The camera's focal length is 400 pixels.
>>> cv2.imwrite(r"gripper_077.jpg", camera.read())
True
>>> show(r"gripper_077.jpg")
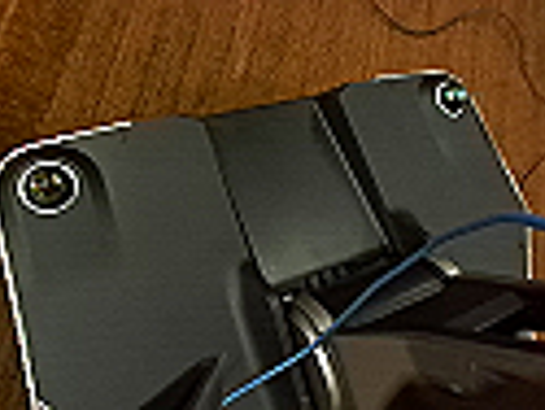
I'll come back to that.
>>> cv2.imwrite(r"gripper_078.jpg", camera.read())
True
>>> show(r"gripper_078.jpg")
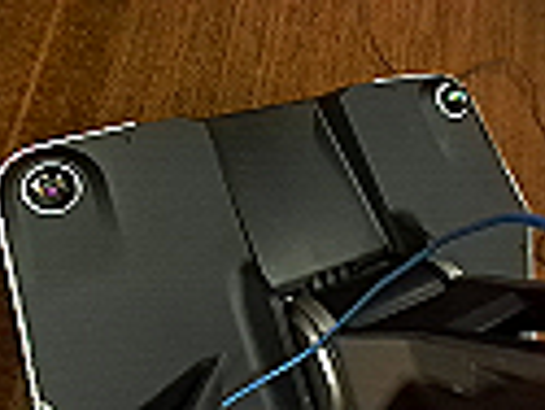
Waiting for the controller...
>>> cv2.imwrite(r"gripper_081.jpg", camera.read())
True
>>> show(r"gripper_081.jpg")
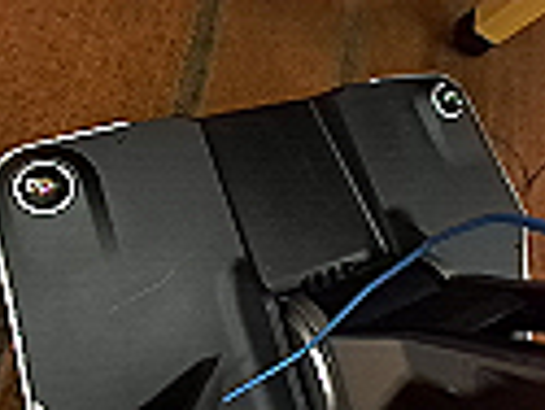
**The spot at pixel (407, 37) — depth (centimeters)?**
96 centimeters.

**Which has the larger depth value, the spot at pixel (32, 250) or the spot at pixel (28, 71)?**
The spot at pixel (28, 71).

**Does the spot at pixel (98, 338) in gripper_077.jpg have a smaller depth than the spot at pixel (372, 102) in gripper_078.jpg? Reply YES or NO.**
YES.

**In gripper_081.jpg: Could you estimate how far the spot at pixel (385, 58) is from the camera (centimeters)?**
93 centimeters.

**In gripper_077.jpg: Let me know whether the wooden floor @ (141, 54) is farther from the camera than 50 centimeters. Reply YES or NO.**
YES.

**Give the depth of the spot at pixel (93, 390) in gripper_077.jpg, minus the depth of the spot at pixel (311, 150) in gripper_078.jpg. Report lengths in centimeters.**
-17 centimeters.

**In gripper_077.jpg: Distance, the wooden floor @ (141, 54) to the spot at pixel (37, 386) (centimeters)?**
60 centimeters.

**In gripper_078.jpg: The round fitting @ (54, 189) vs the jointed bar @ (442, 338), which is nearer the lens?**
The jointed bar.

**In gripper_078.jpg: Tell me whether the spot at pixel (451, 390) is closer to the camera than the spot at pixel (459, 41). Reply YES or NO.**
YES.

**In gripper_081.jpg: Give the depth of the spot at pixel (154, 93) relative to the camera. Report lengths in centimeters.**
73 centimeters.

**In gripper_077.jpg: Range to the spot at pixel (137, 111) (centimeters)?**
74 centimeters.

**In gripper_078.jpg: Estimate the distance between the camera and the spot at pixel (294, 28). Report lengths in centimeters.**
86 centimeters.

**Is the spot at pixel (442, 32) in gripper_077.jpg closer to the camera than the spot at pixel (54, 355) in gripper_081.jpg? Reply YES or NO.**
NO.

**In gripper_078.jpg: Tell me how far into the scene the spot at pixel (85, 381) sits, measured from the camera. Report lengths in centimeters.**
38 centimeters.

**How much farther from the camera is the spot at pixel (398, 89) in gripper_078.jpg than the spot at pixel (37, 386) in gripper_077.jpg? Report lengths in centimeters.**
19 centimeters.

